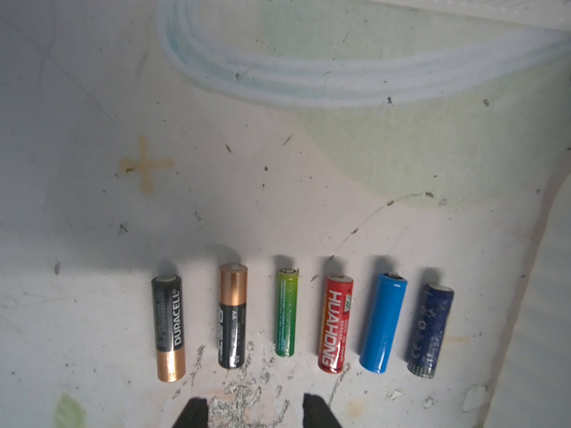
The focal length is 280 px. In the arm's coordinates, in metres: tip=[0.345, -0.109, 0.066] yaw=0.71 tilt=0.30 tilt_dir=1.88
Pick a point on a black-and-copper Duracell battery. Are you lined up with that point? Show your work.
Black-and-copper Duracell battery: at (231, 272)
Spot straight below the gripper: (245, 330)
Gap right in the image ≈ -0.006 m
Gap up in the image ≈ 0.029 m
Image right, in the arm's axes = (cos(yaw), sin(yaw)) = (cos(0.71), sin(0.71)) = (0.758, 0.652)
Image up, in the arm's axes = (-sin(yaw), cos(yaw)) = (-0.652, 0.758)
Move = gap right · image right + gap up · image up = -0.006 · (0.758, 0.652) + 0.029 · (-0.652, 0.758) = (-0.023, 0.018) m
New position = tip + move = (0.345, -0.109) + (-0.023, 0.018) = (0.322, -0.091) m
Length of the move = √((-0.023)² + 0.018²) = 0.029 m
Lined up (within 0.02 m)? 0.029 ≥ 0.02, so no
